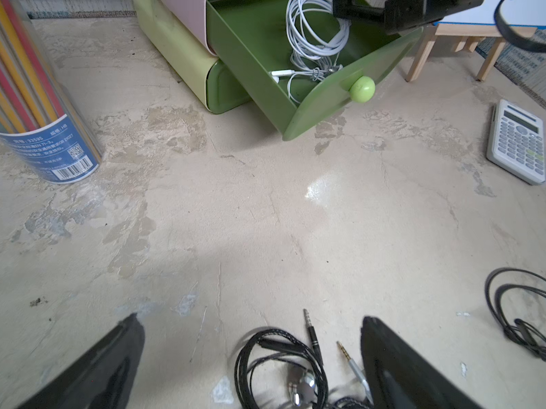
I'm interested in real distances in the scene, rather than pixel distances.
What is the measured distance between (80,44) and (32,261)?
0.315 m

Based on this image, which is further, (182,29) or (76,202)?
(182,29)

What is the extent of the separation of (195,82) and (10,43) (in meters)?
0.172

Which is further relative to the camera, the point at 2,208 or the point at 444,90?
the point at 444,90

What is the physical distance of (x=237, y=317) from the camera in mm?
205

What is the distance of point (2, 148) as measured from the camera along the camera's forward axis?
0.222 meters

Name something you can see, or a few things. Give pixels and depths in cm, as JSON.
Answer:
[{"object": "table", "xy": [256, 212], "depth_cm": 25.8}]

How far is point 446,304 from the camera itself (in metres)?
0.258

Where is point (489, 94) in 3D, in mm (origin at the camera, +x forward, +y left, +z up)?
(490, -427, 206)

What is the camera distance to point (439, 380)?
0.227ft

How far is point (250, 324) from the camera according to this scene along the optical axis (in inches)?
8.11

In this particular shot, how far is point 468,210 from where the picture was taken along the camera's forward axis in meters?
0.330

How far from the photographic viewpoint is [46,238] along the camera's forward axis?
0.196 meters

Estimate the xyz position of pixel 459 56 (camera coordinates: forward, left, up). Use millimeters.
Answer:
(542, -413, 311)

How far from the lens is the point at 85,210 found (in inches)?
8.44

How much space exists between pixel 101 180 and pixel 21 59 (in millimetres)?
117

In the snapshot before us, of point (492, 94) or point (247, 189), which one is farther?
point (492, 94)

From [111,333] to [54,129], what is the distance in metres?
0.190
